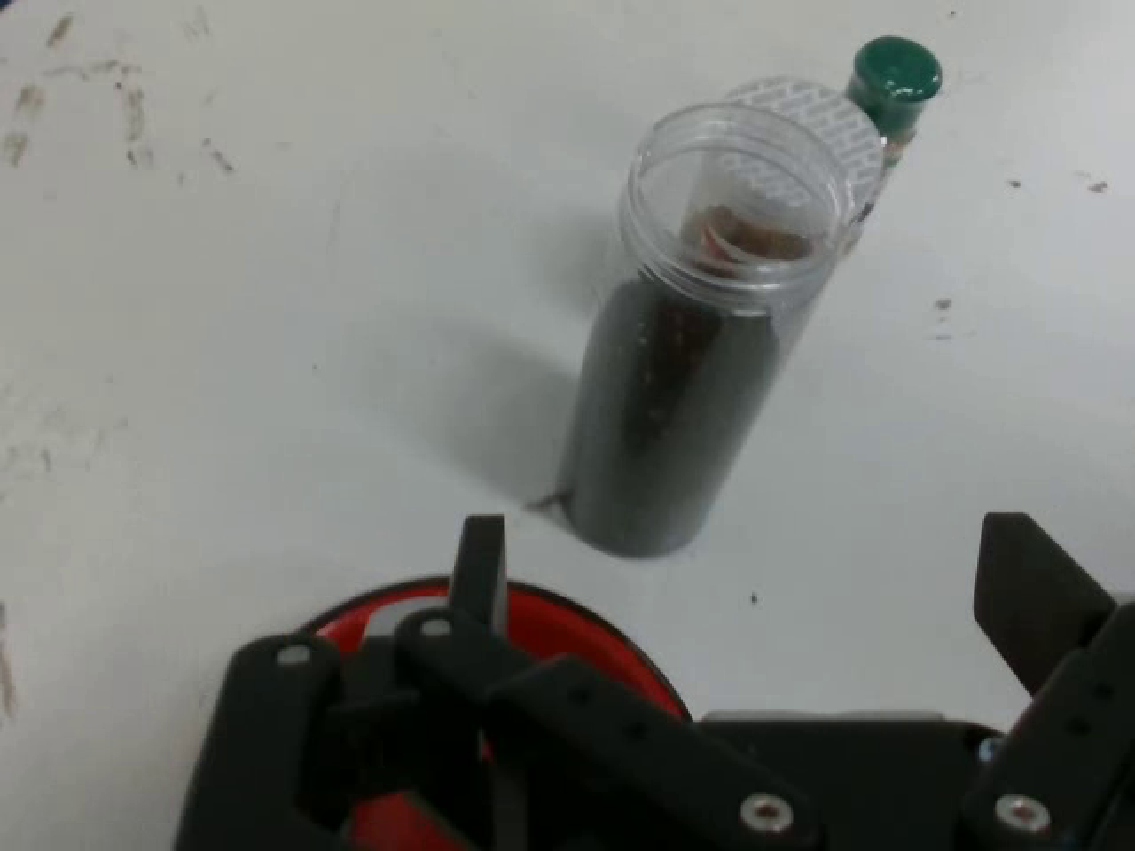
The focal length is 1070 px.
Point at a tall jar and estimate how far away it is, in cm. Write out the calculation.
Pixel: (735, 208)
Opposite edges: (631, 556), (764, 113)
Size in the image = √((764 − 631)² + (556 − 113)²) = 463 px
Real size ≈ 17.0 cm
Distance from the camera = focal length × real size ÷ size in the image = 1070 × 17.0 ÷ 463 = 39.3 cm
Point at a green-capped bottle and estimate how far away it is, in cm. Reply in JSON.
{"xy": [896, 75], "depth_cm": 43.5}
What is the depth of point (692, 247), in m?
0.28
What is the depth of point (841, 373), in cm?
48.0
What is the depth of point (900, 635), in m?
0.42
